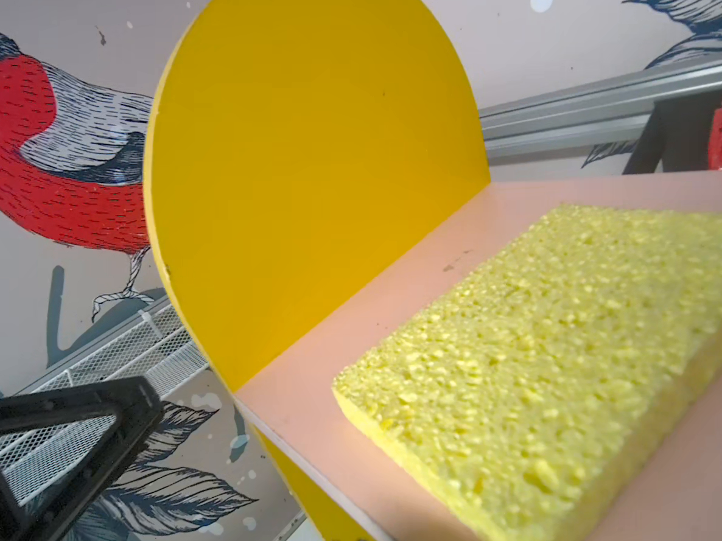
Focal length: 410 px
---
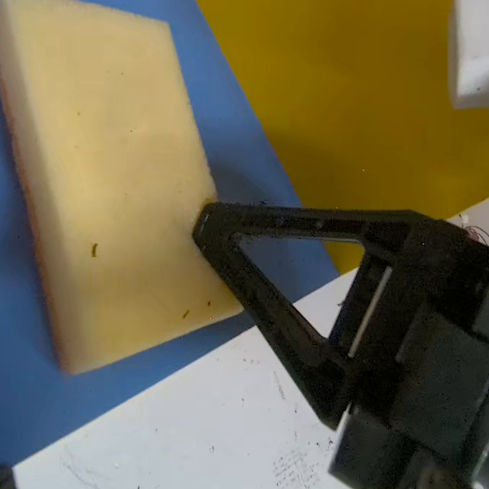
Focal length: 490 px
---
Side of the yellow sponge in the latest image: left.
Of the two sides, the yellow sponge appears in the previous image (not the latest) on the right.
